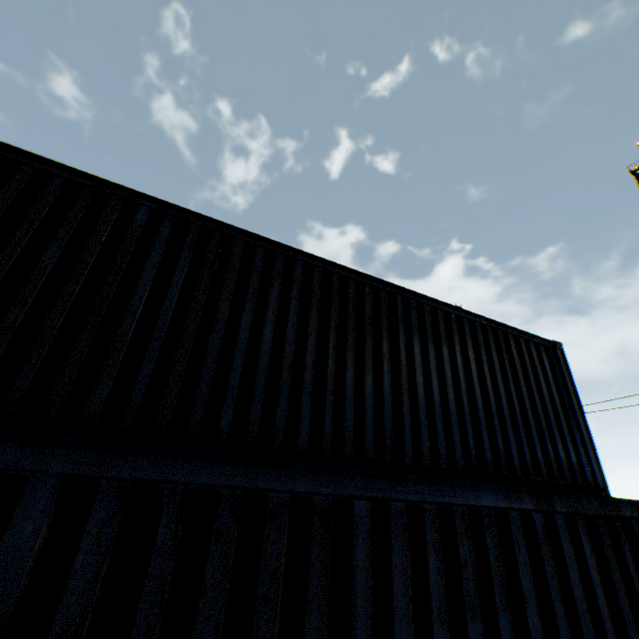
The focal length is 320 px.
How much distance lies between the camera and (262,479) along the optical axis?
6.40 feet

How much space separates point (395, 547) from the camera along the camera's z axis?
7.04 ft

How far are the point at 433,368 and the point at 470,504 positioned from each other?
2.63 metres

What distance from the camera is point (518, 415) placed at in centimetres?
539

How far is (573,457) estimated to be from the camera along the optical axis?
18.2ft

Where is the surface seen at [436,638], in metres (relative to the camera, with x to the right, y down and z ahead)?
(0.74, 2.02, 2.02)

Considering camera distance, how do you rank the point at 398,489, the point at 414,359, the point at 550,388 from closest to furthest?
the point at 398,489, the point at 414,359, the point at 550,388

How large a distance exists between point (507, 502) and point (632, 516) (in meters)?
1.85

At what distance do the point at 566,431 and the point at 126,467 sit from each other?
6.95 meters

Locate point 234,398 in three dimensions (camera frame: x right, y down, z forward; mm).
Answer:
(-935, 869, 3498)

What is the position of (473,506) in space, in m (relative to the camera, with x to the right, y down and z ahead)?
(1.22, 1.48, 2.53)

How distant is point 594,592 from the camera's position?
271cm

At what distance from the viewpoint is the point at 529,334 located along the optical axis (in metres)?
6.53

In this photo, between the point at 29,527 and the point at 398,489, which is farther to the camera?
the point at 398,489

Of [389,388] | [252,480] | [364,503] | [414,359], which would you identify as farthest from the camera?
[414,359]

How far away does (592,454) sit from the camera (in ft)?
18.8

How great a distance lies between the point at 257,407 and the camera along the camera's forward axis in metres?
3.56

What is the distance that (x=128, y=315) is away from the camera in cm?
338

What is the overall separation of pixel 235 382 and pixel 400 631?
8.13ft

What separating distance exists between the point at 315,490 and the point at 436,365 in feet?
11.7

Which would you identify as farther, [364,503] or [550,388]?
[550,388]

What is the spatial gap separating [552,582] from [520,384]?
12.3ft
